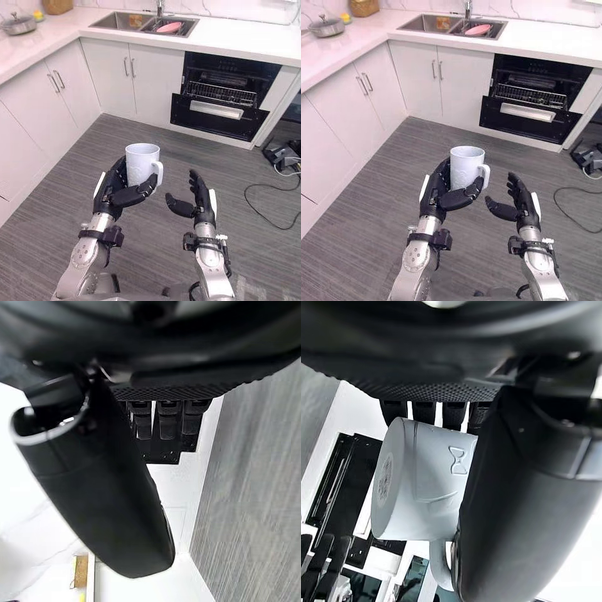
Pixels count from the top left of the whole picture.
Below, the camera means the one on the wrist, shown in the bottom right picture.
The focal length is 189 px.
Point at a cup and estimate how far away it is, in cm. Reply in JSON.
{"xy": [418, 480], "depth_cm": 8.8}
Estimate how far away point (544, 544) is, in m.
0.049
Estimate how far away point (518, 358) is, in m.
0.046
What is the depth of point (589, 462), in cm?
3.9
